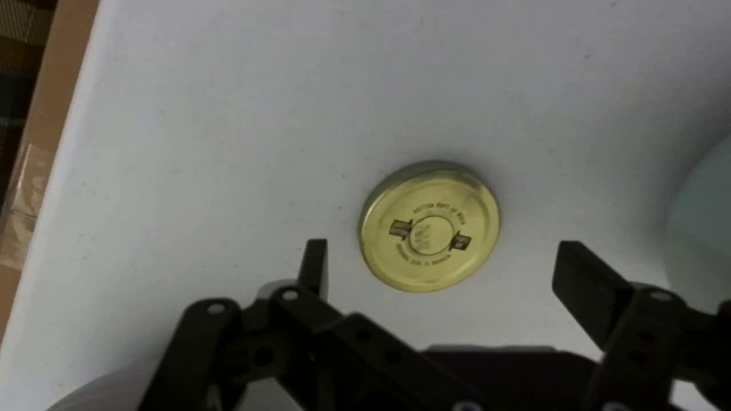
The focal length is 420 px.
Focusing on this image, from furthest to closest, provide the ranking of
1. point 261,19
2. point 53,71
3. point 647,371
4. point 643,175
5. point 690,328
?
1. point 643,175
2. point 53,71
3. point 261,19
4. point 690,328
5. point 647,371

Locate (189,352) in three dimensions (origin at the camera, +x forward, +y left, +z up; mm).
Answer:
(92, 39, -32)

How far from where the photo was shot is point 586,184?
207 millimetres

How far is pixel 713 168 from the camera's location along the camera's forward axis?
0.606 ft

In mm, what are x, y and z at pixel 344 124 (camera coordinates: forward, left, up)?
(175, 9, 35)

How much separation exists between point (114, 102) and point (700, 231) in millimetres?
238

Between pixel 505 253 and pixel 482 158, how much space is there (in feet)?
0.19

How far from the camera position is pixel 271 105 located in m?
0.17

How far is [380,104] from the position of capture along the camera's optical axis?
0.17 metres

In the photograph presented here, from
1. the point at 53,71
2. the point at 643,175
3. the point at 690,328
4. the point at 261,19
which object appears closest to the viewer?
the point at 690,328

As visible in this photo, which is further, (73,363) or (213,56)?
(73,363)

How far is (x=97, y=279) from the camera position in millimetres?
191

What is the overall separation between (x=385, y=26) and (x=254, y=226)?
10.2 cm

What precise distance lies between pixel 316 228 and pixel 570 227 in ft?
0.43

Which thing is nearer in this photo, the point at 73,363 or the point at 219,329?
the point at 219,329

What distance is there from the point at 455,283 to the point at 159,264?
14.1 cm

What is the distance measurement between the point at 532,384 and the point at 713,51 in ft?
0.61

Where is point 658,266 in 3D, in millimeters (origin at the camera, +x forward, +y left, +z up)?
(237, -165, -33)

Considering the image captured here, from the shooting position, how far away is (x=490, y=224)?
0.20m

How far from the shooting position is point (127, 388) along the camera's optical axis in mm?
168

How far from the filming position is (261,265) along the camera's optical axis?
0.656ft

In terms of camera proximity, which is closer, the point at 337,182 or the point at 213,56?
the point at 213,56

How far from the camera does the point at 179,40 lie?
0.499 ft
